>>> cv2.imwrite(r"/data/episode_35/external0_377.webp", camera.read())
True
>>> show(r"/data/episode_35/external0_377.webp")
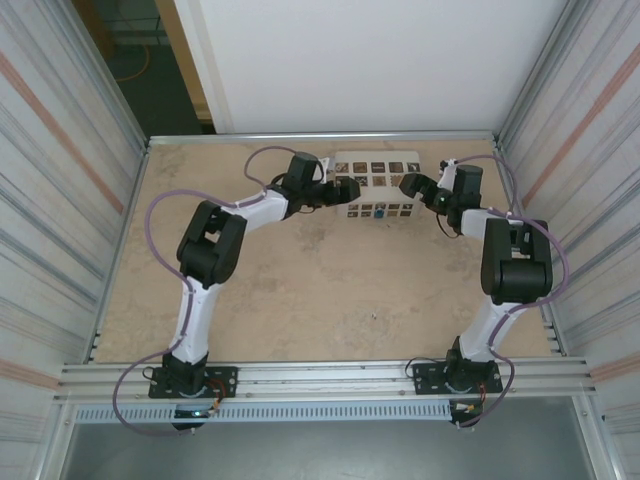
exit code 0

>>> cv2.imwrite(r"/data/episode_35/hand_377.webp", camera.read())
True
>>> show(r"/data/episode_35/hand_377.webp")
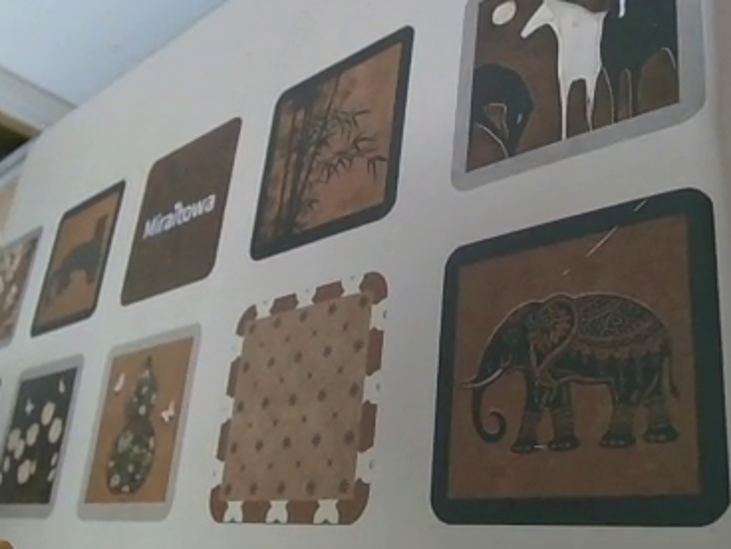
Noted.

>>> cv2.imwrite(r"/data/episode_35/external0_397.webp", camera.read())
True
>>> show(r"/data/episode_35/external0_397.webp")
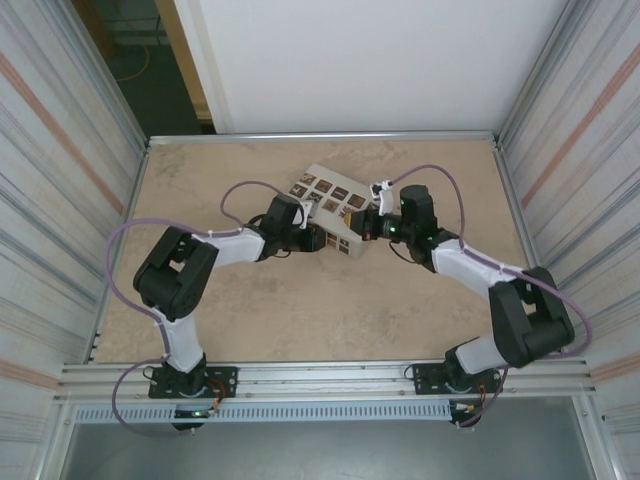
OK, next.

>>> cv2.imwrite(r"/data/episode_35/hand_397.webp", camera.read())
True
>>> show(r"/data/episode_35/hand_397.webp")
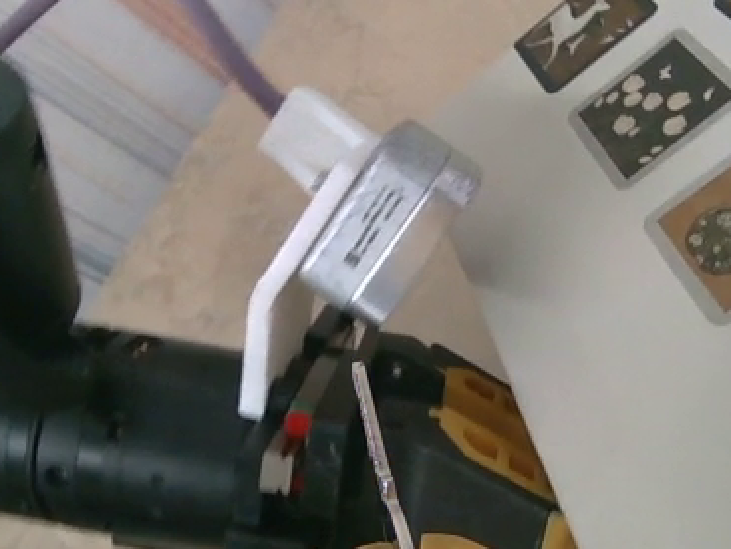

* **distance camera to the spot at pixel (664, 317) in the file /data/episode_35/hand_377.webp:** 0.091 m
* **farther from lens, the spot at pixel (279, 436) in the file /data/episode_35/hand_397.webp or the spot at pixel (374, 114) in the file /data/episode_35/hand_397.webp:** the spot at pixel (374, 114) in the file /data/episode_35/hand_397.webp
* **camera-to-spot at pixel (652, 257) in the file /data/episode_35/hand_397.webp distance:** 0.183 m
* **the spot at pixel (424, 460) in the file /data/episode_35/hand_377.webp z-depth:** 0.110 m
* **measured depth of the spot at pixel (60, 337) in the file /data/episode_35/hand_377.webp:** 0.218 m
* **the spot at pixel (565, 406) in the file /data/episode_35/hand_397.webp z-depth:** 0.181 m
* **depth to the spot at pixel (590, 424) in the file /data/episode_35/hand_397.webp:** 0.173 m
